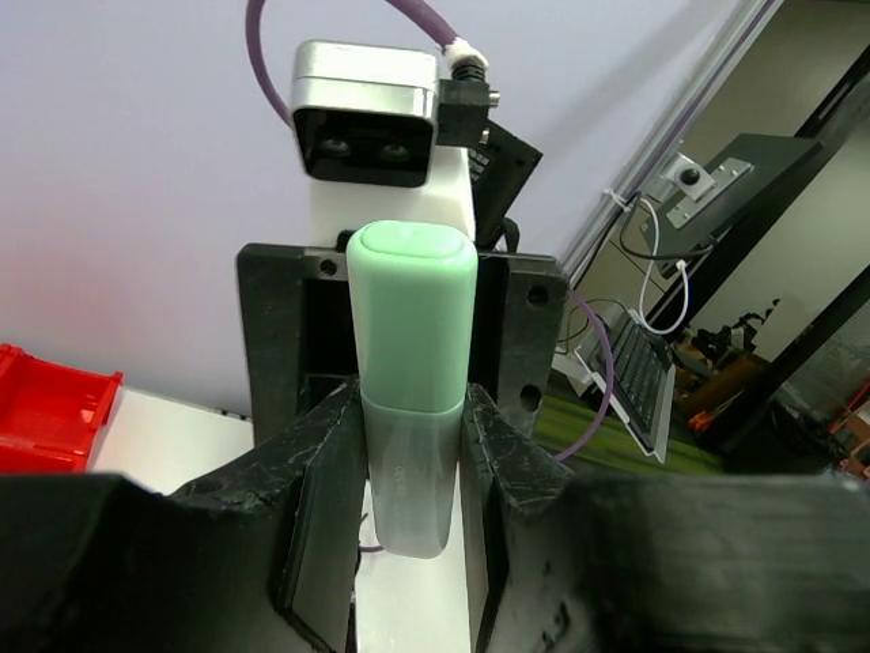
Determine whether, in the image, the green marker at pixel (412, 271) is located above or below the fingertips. In the image, the green marker at pixel (412, 271) is above the fingertips.
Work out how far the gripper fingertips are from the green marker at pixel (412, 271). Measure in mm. It measures 64 mm.
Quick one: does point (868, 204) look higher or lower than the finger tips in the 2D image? Point (868, 204) is higher in the 2D image.
